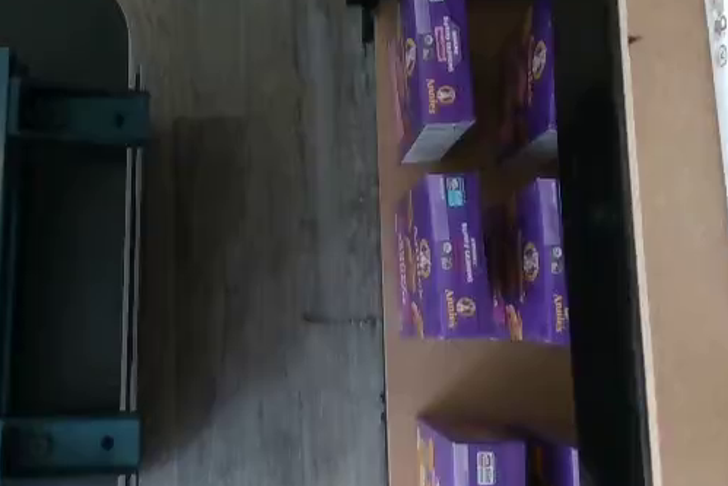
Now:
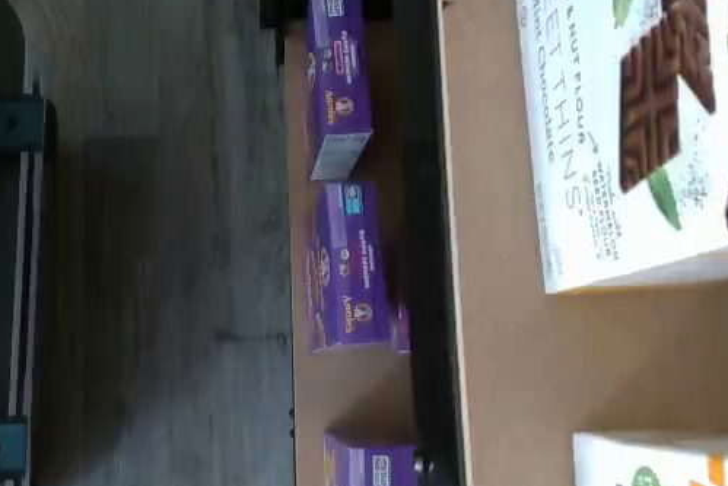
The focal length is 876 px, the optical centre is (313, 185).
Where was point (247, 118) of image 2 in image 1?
[333, 98]
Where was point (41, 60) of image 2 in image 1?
[128, 40]
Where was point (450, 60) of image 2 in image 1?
[637, 101]
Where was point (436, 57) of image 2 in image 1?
[619, 96]
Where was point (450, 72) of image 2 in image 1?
[637, 114]
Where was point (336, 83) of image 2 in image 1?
[437, 71]
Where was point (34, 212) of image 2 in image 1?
[137, 204]
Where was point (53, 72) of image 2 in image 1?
[140, 52]
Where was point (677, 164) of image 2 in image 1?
out of view
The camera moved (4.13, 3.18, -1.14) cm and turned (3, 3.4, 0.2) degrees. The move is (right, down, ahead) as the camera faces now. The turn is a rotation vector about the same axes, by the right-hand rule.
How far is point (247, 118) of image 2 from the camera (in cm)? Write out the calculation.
In image 1: (333, 98)
Lens distortion: small
Corrected for the turn = (333, 98) rotated by (-3, -3.4, -0.2) degrees = (281, 144)
Parallax in x = 281 - 247 = 34 px
Pixels from centre = 281 - 313 = -32 px
Depth = (focal length * move right - pixels from centre * move ahead) / parallax = (876 * 4.13 - (-32) * (-1.14)) / 34 = (3617.88 - 36.48) / 34 = 3581.4 / 34 = 105.3 cm
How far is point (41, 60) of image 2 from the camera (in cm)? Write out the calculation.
In image 1: (128, 40)
Lens distortion: small
Corrected for the turn = (128, 40) rotated by (-3, -3.4, -0.2) degrees = (74, 86)
Parallax in x = 74 - 41 = 33 px
Pixels from centre = 74 - 313 = -239 px
Depth = (focal length * move right - pixels from centre * move ahead) / parallax = (876 * 4.13 - (-239) * (-1.14)) / 33 = (3617.88 - 272.46) / 33 = 3345.42 / 33 = 101.4 cm
